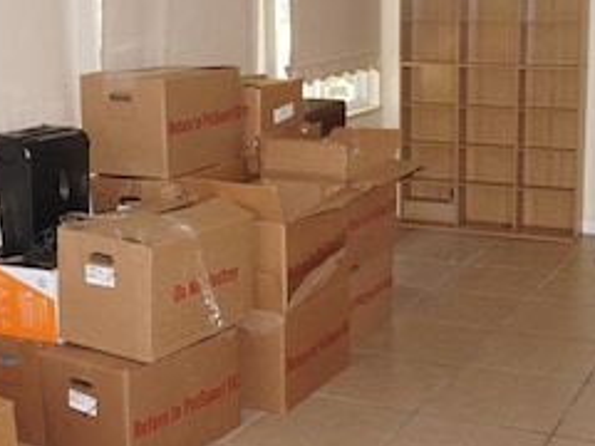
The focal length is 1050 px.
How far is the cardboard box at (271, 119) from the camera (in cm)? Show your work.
Opposite edges: (254, 75), (257, 173)
Real size ≈ 37.6 cm
Apparent size = √((257 − 254)² + (173 − 75)²) = 98 px
Distance from the camera = focal length × real size / apparent size = 1050 × 37.6 / 98 = 402.9 cm
